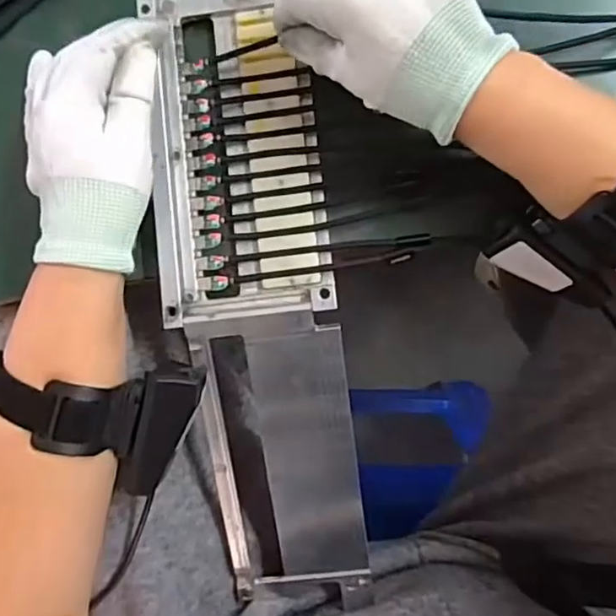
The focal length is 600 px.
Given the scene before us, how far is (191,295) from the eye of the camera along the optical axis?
0.35 m

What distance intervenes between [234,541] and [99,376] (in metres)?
0.15

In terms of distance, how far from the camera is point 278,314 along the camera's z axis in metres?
0.35

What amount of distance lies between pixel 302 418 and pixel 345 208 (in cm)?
13.0

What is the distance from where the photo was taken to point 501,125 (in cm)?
27.5

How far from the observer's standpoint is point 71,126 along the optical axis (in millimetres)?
304

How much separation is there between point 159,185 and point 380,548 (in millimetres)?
308

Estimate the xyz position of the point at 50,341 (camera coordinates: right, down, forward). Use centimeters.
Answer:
(-13.2, 1.5, 31.1)

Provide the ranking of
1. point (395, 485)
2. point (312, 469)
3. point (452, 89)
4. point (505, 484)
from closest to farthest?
point (452, 89)
point (312, 469)
point (505, 484)
point (395, 485)

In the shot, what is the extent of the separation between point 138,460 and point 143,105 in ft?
0.64

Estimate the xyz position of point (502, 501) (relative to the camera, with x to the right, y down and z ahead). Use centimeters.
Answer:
(13.6, 13.2, 44.1)

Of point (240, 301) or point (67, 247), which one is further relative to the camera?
point (240, 301)

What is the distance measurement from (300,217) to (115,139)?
113 mm

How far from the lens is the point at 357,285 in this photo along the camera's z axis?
1161 mm

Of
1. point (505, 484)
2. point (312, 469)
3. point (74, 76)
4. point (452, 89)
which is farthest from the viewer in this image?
point (505, 484)

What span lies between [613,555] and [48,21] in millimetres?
498

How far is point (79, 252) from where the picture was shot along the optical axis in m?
0.31

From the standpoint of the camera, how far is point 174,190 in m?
0.35

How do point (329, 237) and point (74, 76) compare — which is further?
point (329, 237)

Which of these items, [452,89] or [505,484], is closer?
[452,89]

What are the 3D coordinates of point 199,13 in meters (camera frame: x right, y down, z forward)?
(-0.068, -0.185, 0.357)

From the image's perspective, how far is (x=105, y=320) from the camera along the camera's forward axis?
32.2 centimetres

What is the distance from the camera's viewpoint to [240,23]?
0.35m
